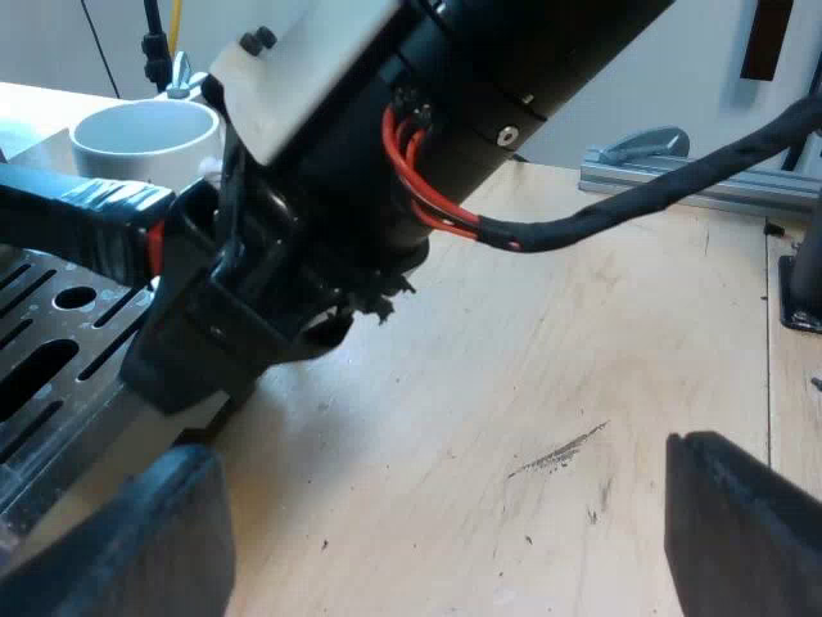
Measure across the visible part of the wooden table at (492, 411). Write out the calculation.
Physical span ≈ 26.5 cm
Edges: (239, 411), (766, 411)
Apparent span = 766 − 239 = 527 px
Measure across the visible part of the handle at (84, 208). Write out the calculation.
Physical span ≈ 2.8 cm
Edges: (77, 265), (89, 177)
Apparent span = √((89 − 77)² + (265 − 177)²) = 89 px
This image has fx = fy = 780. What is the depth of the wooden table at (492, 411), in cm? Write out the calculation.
Depth = focal length × physical span ÷ apparent span = 780 × 26.5 ÷ 527 = 39.2 cm
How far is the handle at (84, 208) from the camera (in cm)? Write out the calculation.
Depth = focal length × physical span ÷ apparent span = 780 × 2.8 ÷ 89 = 24.5 cm
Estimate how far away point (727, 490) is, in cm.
10.0
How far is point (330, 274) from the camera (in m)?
0.22
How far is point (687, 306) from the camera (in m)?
0.47
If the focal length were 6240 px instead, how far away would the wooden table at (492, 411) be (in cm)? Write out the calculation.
Depth = focal length × physical span ÷ apparent span = 6240 × 26.5 ÷ 527 = 313.8 cm
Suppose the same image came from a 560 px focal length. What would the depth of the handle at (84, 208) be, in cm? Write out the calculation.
Depth = focal length × physical span ÷ apparent span = 560 × 2.8 ÷ 89 = 17.6 cm
